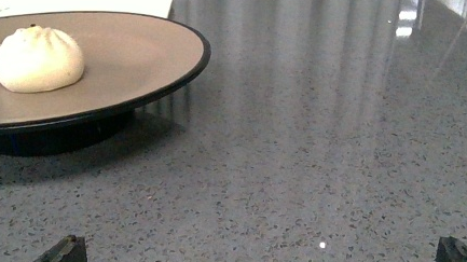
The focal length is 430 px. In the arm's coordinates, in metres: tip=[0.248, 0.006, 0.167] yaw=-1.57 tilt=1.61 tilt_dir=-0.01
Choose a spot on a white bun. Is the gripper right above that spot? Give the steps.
White bun: pixel (39, 58)
Spot straight below the gripper: below the image
Gap right in the image ~ -0.122 m
Gap up in the image ~ 0.191 m
Image right, in the arm's axes = (cos(yaw), sin(yaw)) = (cos(-1.57), sin(-1.57)) = (0.001, -1.000)
Image up, in the arm's axes = (-sin(yaw), cos(yaw)) = (1.000, 0.001)
Move = gap right * image right + gap up * image up = -0.122 * (0.001, -1.000) + 0.191 * (1.000, 0.001) = (0.191, 0.122) m
Goal = tip + move = (0.248, 0.006) + (0.191, 0.122) = (0.439, 0.128) m
Length of the move = sqrt(0.191**2 + 0.122**2) = 0.227 m
Lined up (within 0.02 m)? 0.227 >= 0.02, so no
